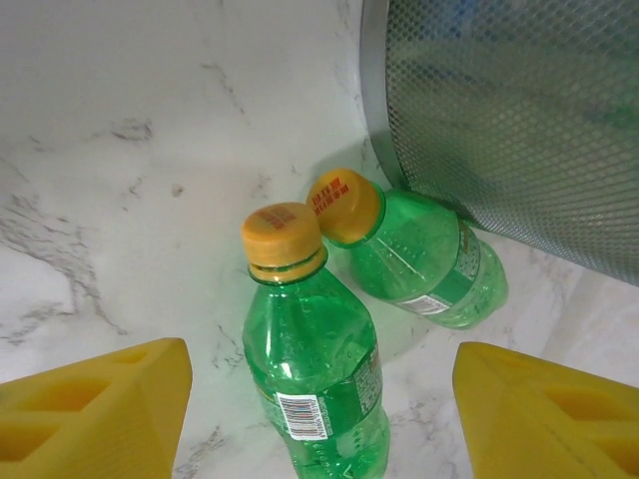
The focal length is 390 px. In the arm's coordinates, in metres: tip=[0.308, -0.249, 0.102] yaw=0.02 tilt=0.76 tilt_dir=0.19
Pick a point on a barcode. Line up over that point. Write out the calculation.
Barcode: pixel (303, 414)
Spot straight below the gripper: (171, 247)
Gap right in the image ≈ 0.024 m
Gap up in the image ≈ -0.066 m
Image right, in the arm's axes = (cos(yaw), sin(yaw)) = (cos(0.02), sin(0.02)) = (1.000, 0.020)
Image up, in the arm's axes = (-sin(yaw), cos(yaw)) = (-0.020, 1.000)
Move = gap right × image right + gap up × image up = 0.024 × (1.000, 0.020) + (-0.066) × (-0.020, 1.000) = (0.025, -0.066) m
New position = tip + move = (0.308, -0.249) + (0.025, -0.066) = (0.333, -0.315) m
Distance to move = √(0.025² + (-0.066)²) = 0.071 m
Lined up already (within 0.02 m)? 0.071 ≥ 0.02, so no
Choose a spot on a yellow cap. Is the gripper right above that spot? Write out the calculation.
Yellow cap: pixel (344, 202)
Spot straight below the gripper: (171, 247)
Gap right in the image ≈ 0.057 m
Gap up in the image ≈ 0.016 m
Image right, in the arm's axes = (cos(yaw), sin(yaw)) = (cos(0.02), sin(0.02)) = (1.000, 0.020)
Image up, in the arm's axes = (-sin(yaw), cos(yaw)) = (-0.020, 1.000)
Move = gap right × image right + gap up × image up = 0.057 × (1.000, 0.020) + 0.016 × (-0.020, 1.000) = (0.057, 0.017) m
New position = tip + move = (0.308, -0.249) + (0.057, 0.017) = (0.365, -0.232) m
Distance to move = √(0.057² + 0.017²) = 0.059 m
Lined up (within 0.02 m)? 0.059 ≥ 0.02, so no
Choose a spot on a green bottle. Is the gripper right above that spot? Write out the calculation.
Green bottle: pixel (310, 338)
Spot straight below the gripper: (171, 247)
Gap right in the image ≈ 0.030 m
Gap up in the image ≈ -0.033 m
Image right, in the arm's axes = (cos(yaw), sin(yaw)) = (cos(0.02), sin(0.02)) = (1.000, 0.020)
Image up, in the arm's axes = (-sin(yaw), cos(yaw)) = (-0.020, 1.000)
Move = gap right × image right + gap up × image up = 0.030 × (1.000, 0.020) + (-0.033) × (-0.020, 1.000) = (0.031, -0.032) m
New position = tip + move = (0.308, -0.249) + (0.031, -0.032) = (0.339, -0.281) m
Distance to move = √(0.031² + (-0.032)²) = 0.045 m
Lined up (within 0.02 m)? 0.045 ≥ 0.02, so no
